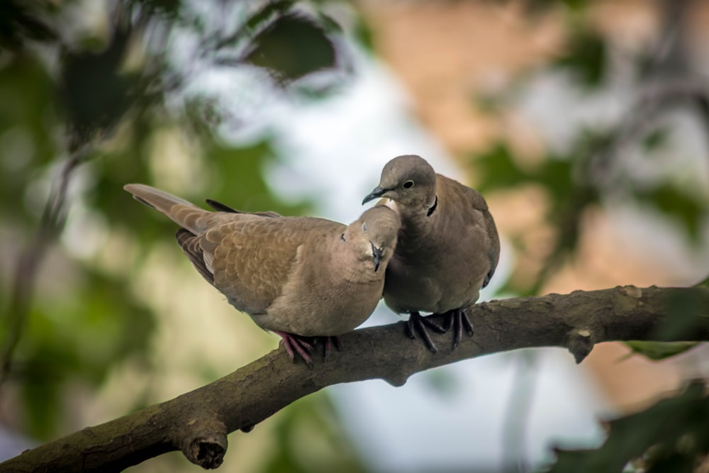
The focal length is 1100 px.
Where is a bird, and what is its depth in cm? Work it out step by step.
Position in the image: (285, 264)
Opposite edges: (123, 188), (381, 294)
Size in pixels = sqrt((381 - 123)^2 + (294 - 188)^2) = 279 px
True size: about 28.2 cm
Depth = focal length * true size / size in pixels = 1100 * 28.2 / 279 = 111.2 cm
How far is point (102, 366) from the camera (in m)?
1.532
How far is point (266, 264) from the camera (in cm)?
113.1
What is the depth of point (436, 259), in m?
1.167
